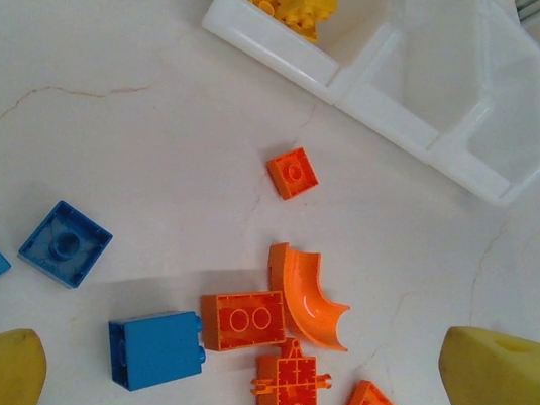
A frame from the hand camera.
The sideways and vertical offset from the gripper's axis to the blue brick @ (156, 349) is 4.1 centimetres to the left and 7.9 centimetres down.
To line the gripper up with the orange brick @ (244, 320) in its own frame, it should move 0.4 centimetres to the right and 9.5 centimetres down.
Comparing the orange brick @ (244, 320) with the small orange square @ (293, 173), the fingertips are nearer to the orange brick.
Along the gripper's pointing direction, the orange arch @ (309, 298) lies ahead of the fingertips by 15.0 centimetres.
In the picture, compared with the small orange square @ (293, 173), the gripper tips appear lower.
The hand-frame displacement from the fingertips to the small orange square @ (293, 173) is 4.1 centimetres to the right, 3.9 centimetres down and 21.1 centimetres forward.
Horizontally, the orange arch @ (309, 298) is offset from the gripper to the right.
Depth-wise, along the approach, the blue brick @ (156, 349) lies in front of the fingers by 7.5 centimetres.
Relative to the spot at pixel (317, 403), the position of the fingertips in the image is higher.
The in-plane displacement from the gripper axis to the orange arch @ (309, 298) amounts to 4.9 centimetres to the right and 10.8 centimetres down.
